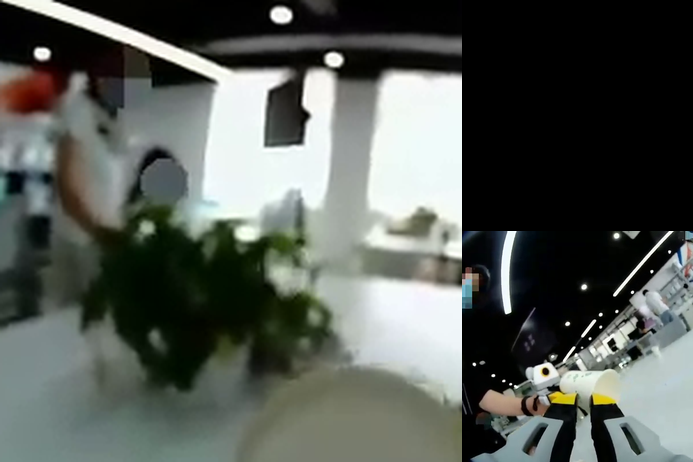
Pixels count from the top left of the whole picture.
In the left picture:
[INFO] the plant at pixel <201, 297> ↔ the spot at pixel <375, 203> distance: 4.7 m
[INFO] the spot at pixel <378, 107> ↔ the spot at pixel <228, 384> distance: 4.9 m
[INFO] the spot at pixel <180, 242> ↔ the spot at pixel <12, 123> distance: 5.1 m
